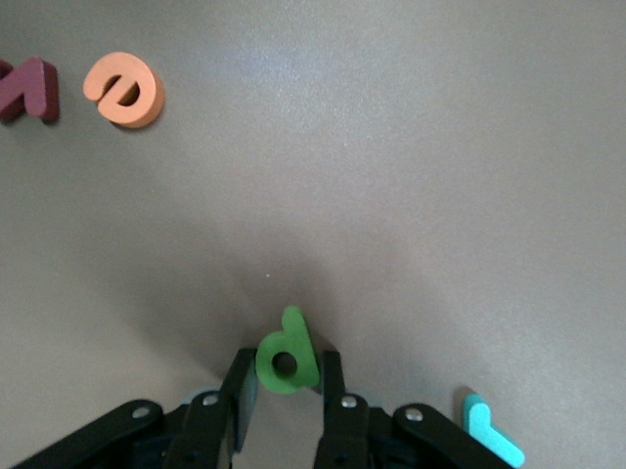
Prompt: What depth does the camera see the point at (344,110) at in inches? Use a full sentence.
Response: In camera coordinates, the point at (344,110) has a depth of 6 inches.

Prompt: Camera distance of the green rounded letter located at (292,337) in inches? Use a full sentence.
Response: From where the picture was taken, the green rounded letter located at (292,337) is about 6 inches away.

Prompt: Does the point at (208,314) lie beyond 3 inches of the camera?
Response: yes

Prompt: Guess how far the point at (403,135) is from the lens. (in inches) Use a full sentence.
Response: Measured from the camera, the point at (403,135) is 6 inches away.

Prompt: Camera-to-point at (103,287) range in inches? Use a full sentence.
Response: The range from the camera to the point at (103,287) is 6 inches.

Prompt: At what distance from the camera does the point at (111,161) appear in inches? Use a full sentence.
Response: The distance between the lens and the point at (111,161) is 6 inches.

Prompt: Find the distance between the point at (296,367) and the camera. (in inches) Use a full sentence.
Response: In this image, the depth of the point at (296,367) is roughly 6 inches.

